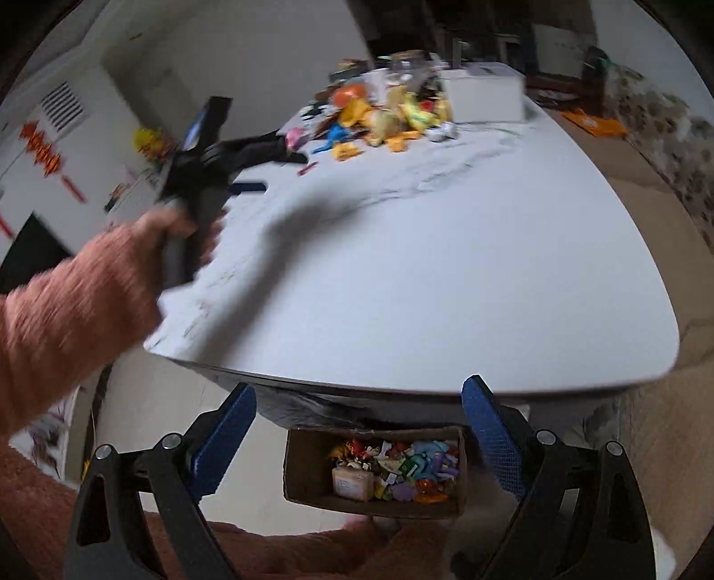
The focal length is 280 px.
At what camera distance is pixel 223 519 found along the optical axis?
78.9 cm

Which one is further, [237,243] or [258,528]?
[258,528]

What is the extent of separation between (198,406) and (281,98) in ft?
11.594

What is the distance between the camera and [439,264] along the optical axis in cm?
27.7

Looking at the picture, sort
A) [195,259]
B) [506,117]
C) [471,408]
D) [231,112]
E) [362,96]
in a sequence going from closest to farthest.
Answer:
[471,408] < [195,259] < [506,117] < [362,96] < [231,112]

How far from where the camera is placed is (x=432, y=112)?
1.550ft

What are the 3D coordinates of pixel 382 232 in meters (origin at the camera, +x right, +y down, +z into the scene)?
(0.031, -0.070, 0.333)

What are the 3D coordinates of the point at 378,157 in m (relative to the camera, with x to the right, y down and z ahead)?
(0.038, -0.240, 0.457)

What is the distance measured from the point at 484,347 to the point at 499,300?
49 mm

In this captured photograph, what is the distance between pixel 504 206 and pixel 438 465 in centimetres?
66.3

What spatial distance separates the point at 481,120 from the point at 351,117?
0.871 feet

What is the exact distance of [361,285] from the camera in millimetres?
295

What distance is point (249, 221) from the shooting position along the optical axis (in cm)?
47.4

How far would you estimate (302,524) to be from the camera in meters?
0.724

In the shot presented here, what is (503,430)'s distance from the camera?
0.073 m

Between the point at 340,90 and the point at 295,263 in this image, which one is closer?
the point at 295,263

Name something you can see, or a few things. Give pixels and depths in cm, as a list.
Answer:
- cardboard box [308,473]: 59.1 cm

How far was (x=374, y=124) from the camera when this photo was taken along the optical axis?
0.455 metres
